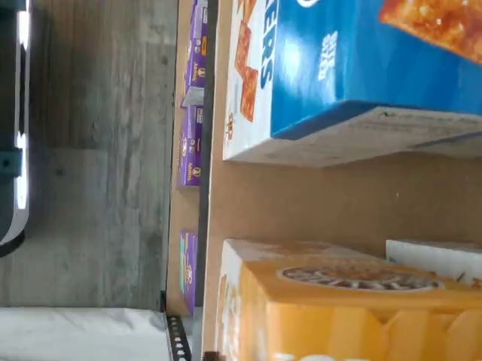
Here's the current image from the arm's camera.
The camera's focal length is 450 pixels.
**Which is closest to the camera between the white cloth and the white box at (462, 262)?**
the white box

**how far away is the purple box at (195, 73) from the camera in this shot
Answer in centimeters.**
78.4 centimeters

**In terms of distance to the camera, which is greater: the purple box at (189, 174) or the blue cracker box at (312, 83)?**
the purple box

